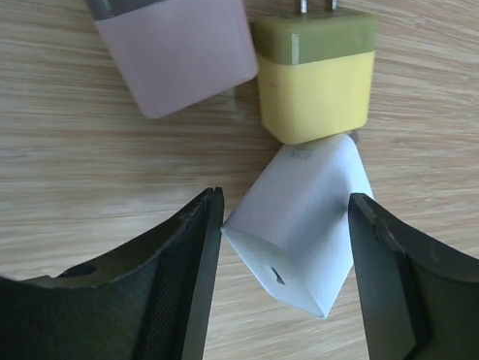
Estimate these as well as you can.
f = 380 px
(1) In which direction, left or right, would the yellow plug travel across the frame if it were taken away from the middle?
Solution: Right.
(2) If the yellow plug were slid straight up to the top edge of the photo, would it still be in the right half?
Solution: Yes.
